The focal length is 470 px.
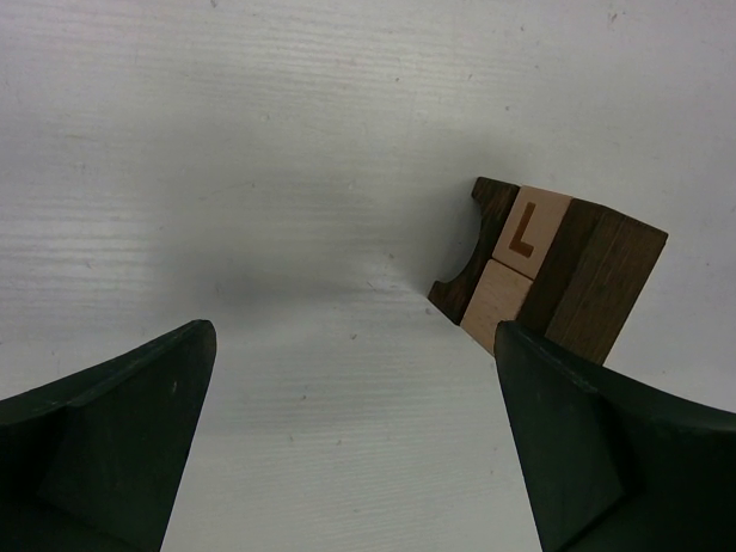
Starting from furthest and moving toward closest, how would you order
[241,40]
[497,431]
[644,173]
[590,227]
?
1. [497,431]
2. [644,173]
3. [241,40]
4. [590,227]

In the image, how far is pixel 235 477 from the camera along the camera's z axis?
21.4cm

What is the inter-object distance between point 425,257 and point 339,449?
10.2cm

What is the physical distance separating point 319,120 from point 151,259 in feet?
0.27

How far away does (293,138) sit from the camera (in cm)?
17.6

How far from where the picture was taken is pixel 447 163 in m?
0.20

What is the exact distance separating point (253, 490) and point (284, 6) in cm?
20.5

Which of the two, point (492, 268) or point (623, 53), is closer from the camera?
point (492, 268)

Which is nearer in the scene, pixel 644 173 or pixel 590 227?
pixel 590 227

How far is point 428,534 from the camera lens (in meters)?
0.26

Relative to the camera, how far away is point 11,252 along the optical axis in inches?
6.40

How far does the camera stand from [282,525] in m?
0.23

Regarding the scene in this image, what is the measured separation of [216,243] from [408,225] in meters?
0.08

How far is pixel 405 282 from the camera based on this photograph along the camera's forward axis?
20.7 cm

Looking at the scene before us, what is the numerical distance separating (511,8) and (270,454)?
0.715 ft

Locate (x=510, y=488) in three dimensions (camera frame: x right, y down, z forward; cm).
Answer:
(8.3, 12.3, 26.7)

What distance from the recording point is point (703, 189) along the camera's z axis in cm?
24.5

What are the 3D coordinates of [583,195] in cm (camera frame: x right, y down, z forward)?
(10.5, -3.9, 22.4)

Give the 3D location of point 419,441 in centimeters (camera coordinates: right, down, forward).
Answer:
(2.7, 8.5, 23.7)

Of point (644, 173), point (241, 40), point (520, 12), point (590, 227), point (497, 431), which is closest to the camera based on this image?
point (590, 227)

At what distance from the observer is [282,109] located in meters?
0.17

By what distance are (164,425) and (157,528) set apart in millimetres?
24

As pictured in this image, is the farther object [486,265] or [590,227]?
[486,265]
